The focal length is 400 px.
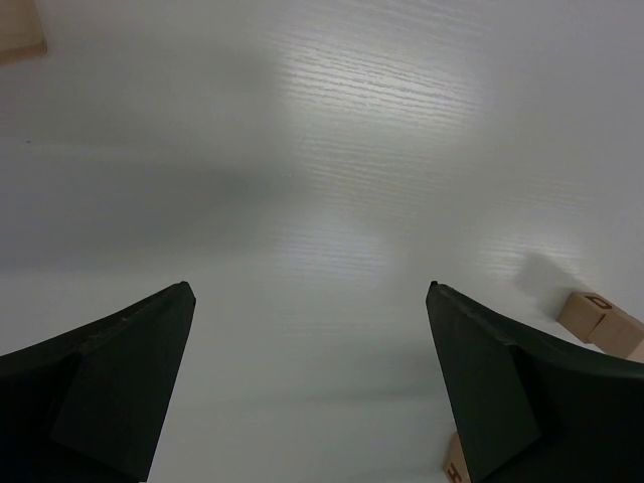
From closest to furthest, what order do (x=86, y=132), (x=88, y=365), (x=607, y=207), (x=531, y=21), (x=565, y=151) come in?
(x=88, y=365), (x=86, y=132), (x=531, y=21), (x=565, y=151), (x=607, y=207)

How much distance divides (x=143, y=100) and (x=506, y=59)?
190mm

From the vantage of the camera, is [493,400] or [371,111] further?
[371,111]

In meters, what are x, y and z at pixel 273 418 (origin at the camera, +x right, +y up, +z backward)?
(-0.040, -0.133, -0.297)

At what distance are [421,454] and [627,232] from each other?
10.35 inches

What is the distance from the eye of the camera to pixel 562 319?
1.075ft

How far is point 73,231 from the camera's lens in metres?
0.199

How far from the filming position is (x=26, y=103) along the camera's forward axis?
0.556ft

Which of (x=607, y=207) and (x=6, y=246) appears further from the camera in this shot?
(x=607, y=207)

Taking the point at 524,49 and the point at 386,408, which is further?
the point at 386,408

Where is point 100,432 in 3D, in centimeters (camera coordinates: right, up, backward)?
(-5.1, -4.3, -8.8)

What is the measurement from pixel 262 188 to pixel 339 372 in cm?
15.6

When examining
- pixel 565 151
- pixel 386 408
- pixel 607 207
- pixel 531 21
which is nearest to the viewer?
pixel 531 21

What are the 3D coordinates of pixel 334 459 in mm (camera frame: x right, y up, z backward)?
(8, -189, -340)

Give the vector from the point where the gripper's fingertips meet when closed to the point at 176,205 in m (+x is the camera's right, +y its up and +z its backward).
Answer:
(-0.072, 0.038, -0.057)

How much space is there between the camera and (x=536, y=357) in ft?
0.247

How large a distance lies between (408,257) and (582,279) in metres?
0.165

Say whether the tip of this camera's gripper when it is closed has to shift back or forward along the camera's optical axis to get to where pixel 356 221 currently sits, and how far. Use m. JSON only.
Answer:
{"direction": "forward", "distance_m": 0.089}

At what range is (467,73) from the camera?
0.213 meters

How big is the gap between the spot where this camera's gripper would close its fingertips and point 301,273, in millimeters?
96

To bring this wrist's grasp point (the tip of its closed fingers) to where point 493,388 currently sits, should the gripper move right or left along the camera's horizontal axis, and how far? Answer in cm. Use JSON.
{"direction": "right", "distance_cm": 4.6}

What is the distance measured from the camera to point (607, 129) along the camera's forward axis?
0.832 feet

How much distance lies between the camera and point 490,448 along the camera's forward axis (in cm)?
9.3

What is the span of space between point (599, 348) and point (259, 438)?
269mm

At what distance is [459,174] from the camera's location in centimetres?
24.1

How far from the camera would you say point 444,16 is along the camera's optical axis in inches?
7.73

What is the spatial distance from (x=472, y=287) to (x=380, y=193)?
0.365 ft
